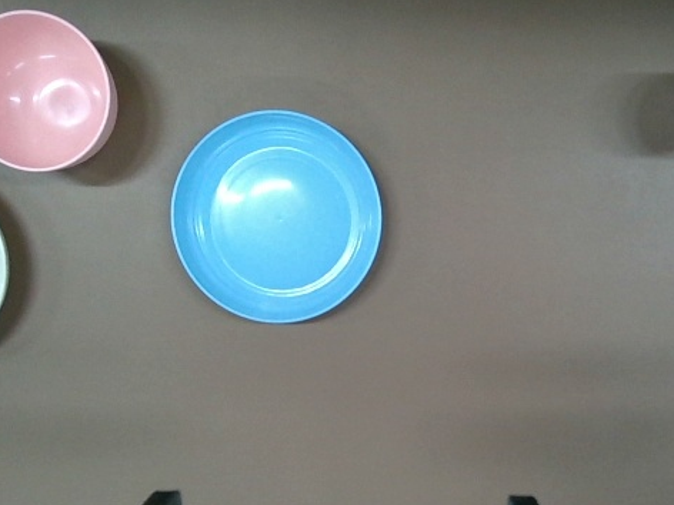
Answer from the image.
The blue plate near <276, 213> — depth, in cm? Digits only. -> 53.9
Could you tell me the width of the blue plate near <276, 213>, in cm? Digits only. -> 19.9
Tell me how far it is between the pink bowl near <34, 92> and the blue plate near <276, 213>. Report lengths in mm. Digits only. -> 250
